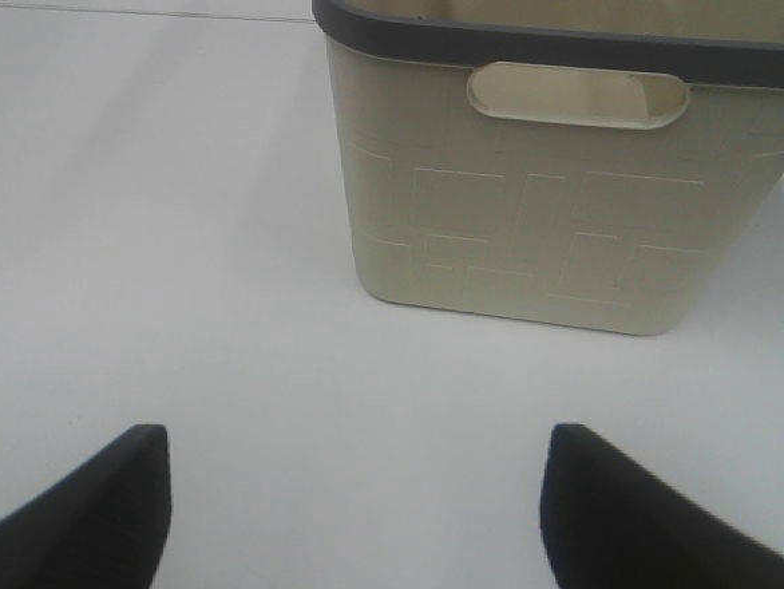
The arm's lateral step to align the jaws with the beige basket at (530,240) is 10 centimetres right.
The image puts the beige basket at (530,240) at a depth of 37 centimetres.
